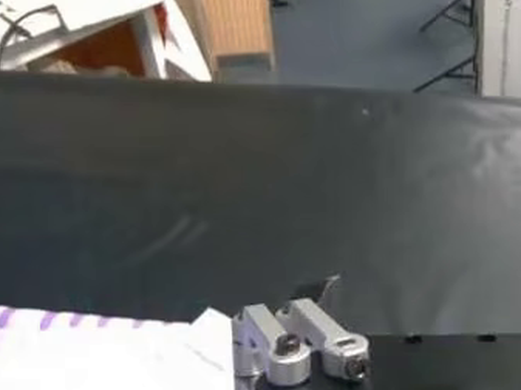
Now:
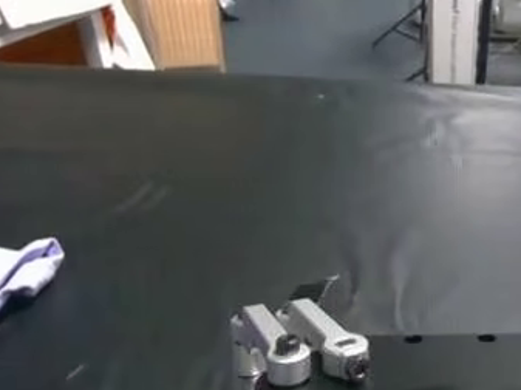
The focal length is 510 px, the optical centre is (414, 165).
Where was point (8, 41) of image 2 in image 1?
[66, 42]
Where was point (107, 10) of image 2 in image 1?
[159, 7]
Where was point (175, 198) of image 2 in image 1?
[213, 235]
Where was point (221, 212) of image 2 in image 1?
[259, 253]
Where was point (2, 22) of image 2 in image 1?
[60, 25]
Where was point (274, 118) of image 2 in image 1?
[317, 139]
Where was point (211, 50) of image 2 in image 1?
[261, 38]
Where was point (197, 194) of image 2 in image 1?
[235, 230]
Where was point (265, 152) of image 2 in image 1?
[306, 180]
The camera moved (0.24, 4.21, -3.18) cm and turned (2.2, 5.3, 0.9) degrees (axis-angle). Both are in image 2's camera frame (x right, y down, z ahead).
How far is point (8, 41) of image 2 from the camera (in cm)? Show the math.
Match in image 1: (66, 42)
Lens distortion: too large to triangulate
Depth by eye: about 90.9 cm
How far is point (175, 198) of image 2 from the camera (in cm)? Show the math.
Match in image 1: (213, 235)
Lens distortion: small
With the camera's turn undone = (213, 235) rotated by (-2.2, -5.3, -0.9) degrees = (156, 262)
Disparity in y = 262 - 198 = 64 px
Pixels from centre = 262 - 165 = 97 px
Depth = (focal length * move down - pixels from centre * move ahead) / disparity = (510 * 4.21 - 97 * (-3.18)) / 64 = (2147.1 - (-308.46)) / 64 = 2455.56 / 64 = 38.4 cm
